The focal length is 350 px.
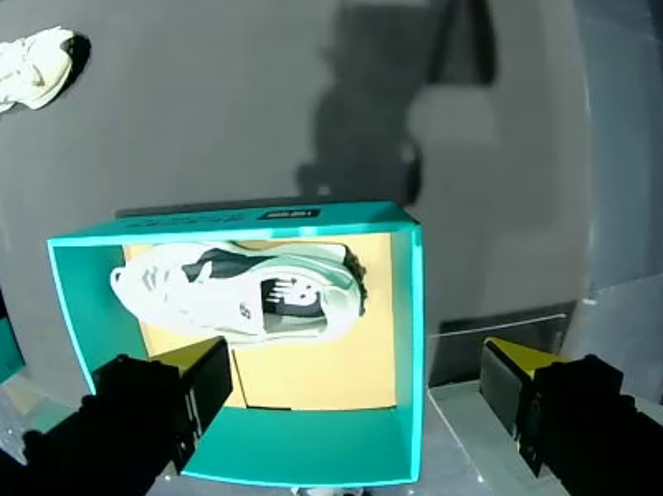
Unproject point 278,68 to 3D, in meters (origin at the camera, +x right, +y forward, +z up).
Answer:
(-0.066, 0.364, 0.205)

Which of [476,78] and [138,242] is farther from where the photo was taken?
[476,78]

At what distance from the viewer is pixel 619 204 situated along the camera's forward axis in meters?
1.102

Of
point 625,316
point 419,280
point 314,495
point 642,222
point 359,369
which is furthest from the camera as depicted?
point 625,316

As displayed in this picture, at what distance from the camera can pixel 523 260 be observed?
1.327 feet

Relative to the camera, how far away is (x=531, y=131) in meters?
0.365

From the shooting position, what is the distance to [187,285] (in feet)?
1.107

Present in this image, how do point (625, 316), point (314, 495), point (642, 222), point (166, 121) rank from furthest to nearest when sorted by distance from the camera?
point (625, 316), point (642, 222), point (314, 495), point (166, 121)

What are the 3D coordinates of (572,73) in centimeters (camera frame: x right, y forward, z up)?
(31.7, 34.0, 22.8)

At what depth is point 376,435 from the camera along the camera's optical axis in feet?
1.320

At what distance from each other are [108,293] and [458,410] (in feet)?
1.493

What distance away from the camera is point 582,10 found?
0.901m

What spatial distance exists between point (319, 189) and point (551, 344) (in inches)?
15.83

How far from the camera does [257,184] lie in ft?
1.305

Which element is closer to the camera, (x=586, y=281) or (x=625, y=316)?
(x=586, y=281)

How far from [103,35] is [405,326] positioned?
0.554m

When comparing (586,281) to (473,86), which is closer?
(473,86)

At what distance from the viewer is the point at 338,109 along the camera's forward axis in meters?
0.373

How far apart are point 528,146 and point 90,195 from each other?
0.595 m

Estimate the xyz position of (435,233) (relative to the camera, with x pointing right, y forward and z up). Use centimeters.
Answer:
(12.2, 40.1, 1.6)

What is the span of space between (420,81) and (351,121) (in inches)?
3.70

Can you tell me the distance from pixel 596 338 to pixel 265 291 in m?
1.612

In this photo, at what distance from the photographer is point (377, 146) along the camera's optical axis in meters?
0.381
